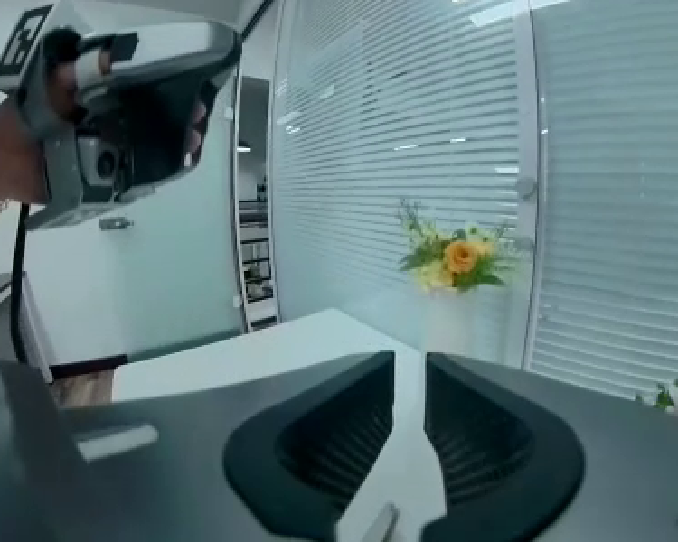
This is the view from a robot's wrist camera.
How far do you reckon the spot at pixel (443, 145) is from the spot at pixel (252, 242)? I need it in mm. Answer: approx. 2181 mm
Please estimate how far the thin slit at (409, 383) lies from the spot at pixel (606, 253). I need it in mm. Answer: approx. 421 mm
